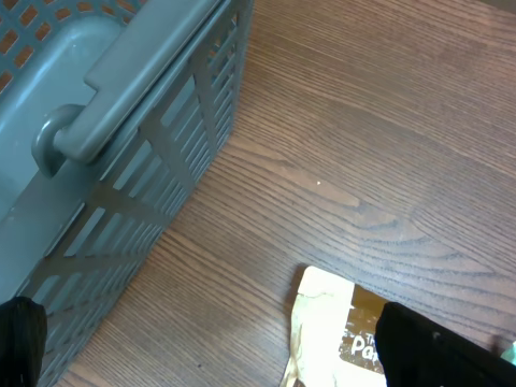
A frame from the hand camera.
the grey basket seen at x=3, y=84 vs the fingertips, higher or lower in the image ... Higher.
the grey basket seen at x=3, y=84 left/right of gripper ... Left.
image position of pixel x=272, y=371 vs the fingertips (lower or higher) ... Lower.
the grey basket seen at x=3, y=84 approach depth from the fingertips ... 316 mm.
